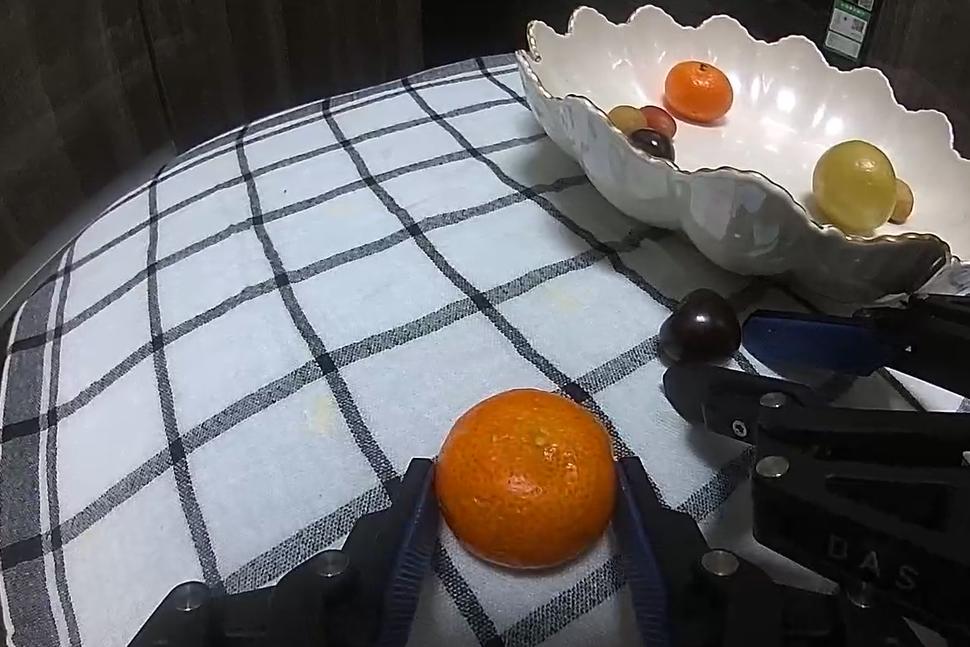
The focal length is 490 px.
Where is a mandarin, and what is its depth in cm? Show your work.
Pixel: (527, 460)
Edges: (434, 479), (615, 479)
Size in the image = 615 − 434 = 181 px
Real size ≈ 4.1 cm
Depth = focal length × real size ÷ size in the image = 490 × 4.1 ÷ 181 = 11.1 cm
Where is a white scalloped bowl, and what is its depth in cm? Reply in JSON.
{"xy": [737, 188], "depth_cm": 12.9}
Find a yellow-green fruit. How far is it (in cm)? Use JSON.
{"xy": [852, 181], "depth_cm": 18.9}
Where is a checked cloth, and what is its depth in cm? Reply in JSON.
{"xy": [281, 323], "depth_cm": 16.8}
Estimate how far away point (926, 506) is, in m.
0.061
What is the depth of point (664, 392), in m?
0.158
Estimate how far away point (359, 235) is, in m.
0.205
